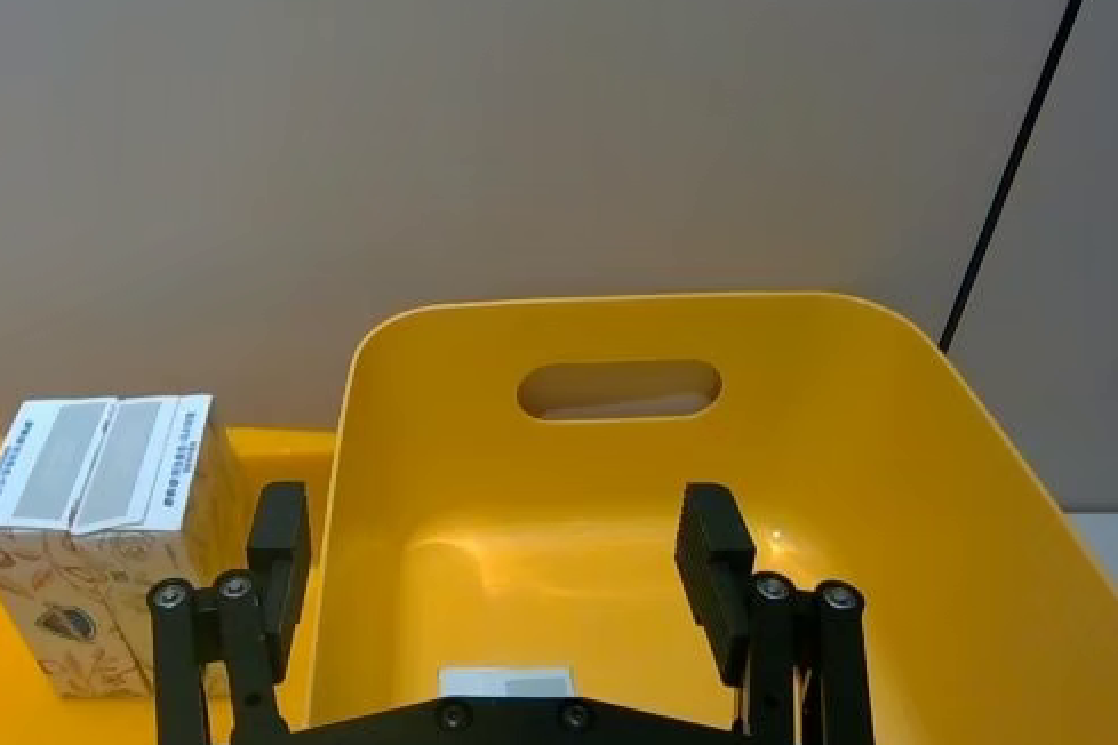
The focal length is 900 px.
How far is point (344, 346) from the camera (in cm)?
36.1
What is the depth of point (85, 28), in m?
0.282
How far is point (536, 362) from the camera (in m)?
0.348
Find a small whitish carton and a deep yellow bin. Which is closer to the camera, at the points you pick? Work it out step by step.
Small whitish carton: pixel (17, 526), depth ≈ 27.6 cm
Deep yellow bin: pixel (499, 535), depth ≈ 38.9 cm
Compare the depths: 27.6 < 38.9
Closer to the camera: small whitish carton
